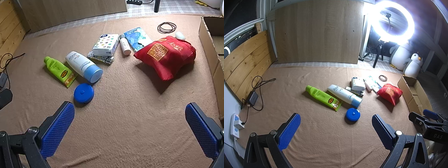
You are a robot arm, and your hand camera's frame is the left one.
The pale blue cap at x=93, y=73 less wide than 7 cm?
=> yes
Please tell me the depth of the pale blue cap at x=93, y=73 as seen from the camera. Measure in centimetres. Use a full sentence.
=> By my estimate, the pale blue cap at x=93, y=73 is 29.5 cm from the camera.
Identify whichever of the round blue tape measure at x=84, y=93 and the small white bottle at x=125, y=45 lies farther from the camera. Use a full sentence.
=> Of the round blue tape measure at x=84, y=93 and the small white bottle at x=125, y=45, the one farther from the camera is the small white bottle.
Tell me the distance between the blue patterned packet at x=136, y=38 and the flat patterned packet at x=101, y=58. Measure in centimetres. Use a full sentence.
=> The flat patterned packet at x=101, y=58 lies at a distance from the blue patterned packet at x=136, y=38 of about 11.4 cm.
